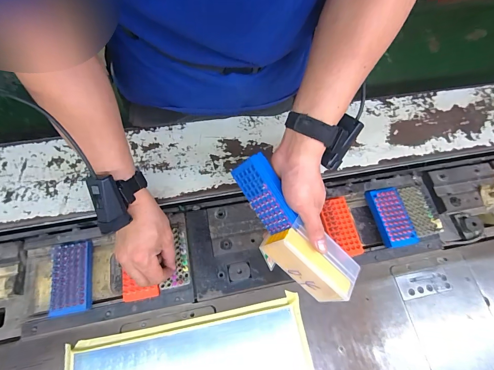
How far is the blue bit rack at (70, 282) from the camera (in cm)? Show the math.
Endpoints: (70, 242), (70, 313)
Physical size ≈ 11.6 cm
Size in the image = 313 − 242 = 71 px
Focal length ≈ 290 px
Distance = focal length × physical size / size in the image = 290 × 11.6 / 71 = 47.4 cm
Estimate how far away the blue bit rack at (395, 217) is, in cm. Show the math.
Endpoints: (379, 189), (403, 246)
Physical size ≈ 12.0 cm
Size in the image = √((403 − 379)² + (246 − 189)²) = 62 px
Distance = focal length × physical size / size in the image = 290 × 12.0 / 62 = 56.1 cm
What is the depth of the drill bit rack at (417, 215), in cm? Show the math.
Endpoints: (410, 186), (432, 235)
Physical size ≈ 10.6 cm
Size in the image = √((432 − 410)² + (235 − 186)²) = 54 px
Distance = focal length × physical size / size in the image = 290 × 10.6 / 54 = 56.9 cm
